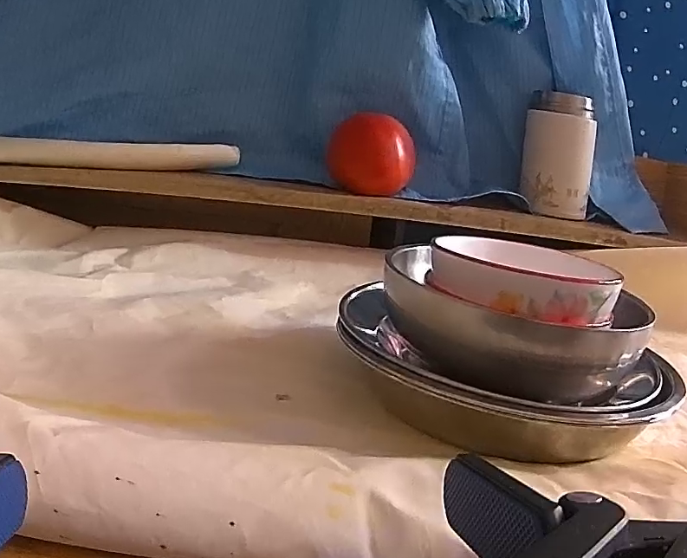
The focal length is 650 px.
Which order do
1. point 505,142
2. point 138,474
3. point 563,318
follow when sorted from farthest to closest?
point 505,142, point 563,318, point 138,474

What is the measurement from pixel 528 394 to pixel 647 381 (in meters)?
0.070

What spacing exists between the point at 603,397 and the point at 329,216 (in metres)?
0.310

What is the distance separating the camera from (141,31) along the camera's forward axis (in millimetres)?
499

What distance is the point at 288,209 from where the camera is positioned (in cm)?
50.9

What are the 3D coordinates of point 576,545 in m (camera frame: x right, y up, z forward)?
(0.034, -0.036, 0.081)

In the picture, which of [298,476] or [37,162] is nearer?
[298,476]

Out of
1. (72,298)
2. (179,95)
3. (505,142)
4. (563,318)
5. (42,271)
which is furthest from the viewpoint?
(505,142)

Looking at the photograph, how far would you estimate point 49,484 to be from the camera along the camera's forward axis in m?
0.149

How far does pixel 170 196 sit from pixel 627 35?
47.6 cm

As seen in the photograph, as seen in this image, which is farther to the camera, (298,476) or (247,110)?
(247,110)

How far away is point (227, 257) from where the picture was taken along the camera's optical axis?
1.610 ft

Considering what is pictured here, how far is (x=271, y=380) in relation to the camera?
282 millimetres

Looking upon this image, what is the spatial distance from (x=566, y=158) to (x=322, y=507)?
44.7 cm

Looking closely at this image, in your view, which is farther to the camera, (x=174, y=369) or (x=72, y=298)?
(x=72, y=298)

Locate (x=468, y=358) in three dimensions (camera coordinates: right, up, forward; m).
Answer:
(0.048, -0.030, 0.243)

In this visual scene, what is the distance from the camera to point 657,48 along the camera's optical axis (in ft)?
1.933

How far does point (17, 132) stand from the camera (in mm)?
474

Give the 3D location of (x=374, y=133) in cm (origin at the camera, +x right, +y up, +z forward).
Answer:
(2.6, 11.2, 49.4)

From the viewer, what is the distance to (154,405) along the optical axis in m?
0.240

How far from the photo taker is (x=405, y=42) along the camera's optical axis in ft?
1.677

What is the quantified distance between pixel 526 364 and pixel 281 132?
0.368 m

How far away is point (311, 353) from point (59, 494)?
18.4 centimetres
